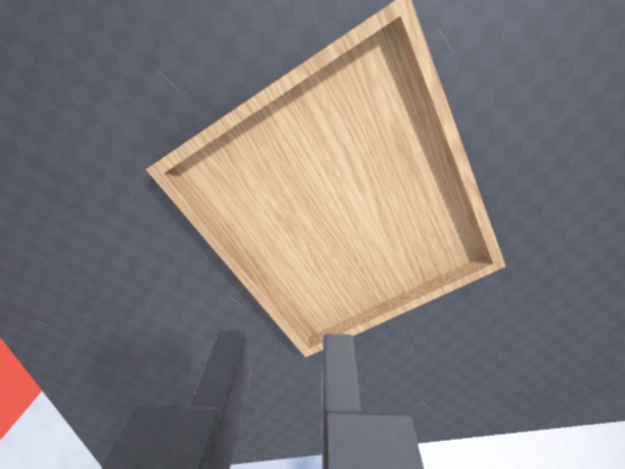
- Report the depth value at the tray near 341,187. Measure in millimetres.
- About 210 millimeters from the camera.
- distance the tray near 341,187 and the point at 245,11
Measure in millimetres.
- Around 115 millimeters, point to point.
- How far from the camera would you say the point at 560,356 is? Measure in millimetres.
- Roughly 295 millimeters.
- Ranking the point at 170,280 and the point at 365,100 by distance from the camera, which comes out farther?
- I'd go with the point at 170,280.
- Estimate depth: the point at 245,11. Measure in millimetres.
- Estimated at 167 millimeters.
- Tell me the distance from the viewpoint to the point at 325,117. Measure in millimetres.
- Depth: 190 millimeters.
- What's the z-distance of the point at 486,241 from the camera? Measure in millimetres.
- Estimated at 217 millimeters.
